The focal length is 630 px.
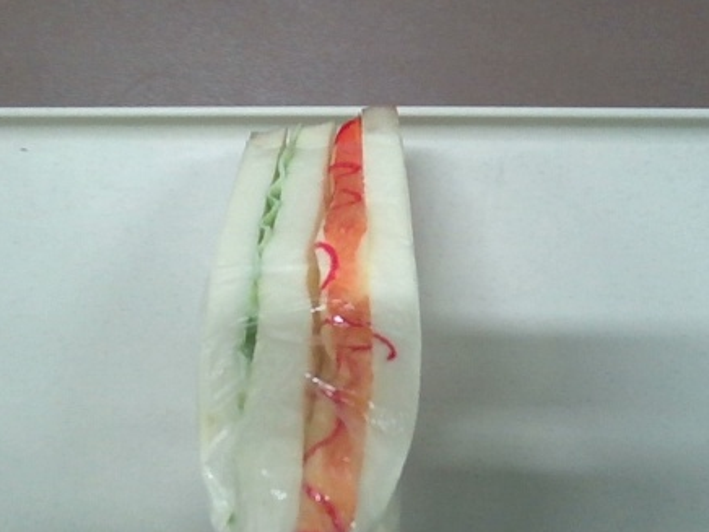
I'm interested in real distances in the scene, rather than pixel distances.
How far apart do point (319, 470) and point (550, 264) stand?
150 mm

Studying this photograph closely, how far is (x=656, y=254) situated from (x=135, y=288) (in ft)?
0.65

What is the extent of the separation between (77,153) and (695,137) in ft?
0.74

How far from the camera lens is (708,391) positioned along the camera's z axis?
235 mm

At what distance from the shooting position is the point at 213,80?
9.39 inches

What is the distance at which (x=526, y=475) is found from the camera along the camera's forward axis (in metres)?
0.24

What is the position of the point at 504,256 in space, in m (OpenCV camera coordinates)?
(0.056, -0.003, 0.235)

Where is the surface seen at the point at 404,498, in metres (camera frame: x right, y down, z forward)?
(0.020, 0.092, 0.244)

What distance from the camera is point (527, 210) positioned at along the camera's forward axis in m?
0.23

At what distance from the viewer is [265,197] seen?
14.9 centimetres

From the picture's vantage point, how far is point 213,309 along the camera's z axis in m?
0.13

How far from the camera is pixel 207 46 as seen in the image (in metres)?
0.24

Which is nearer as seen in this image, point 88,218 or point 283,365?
point 283,365

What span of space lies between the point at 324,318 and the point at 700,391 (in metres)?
0.18

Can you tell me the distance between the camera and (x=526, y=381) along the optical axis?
238 mm

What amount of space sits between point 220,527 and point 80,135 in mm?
177

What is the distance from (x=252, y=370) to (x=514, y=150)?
149 mm

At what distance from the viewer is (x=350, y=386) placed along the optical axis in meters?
0.12

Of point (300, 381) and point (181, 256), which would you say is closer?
point (300, 381)

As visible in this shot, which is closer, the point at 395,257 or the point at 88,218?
the point at 395,257

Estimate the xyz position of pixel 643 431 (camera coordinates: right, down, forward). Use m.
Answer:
(0.111, 0.064, 0.237)
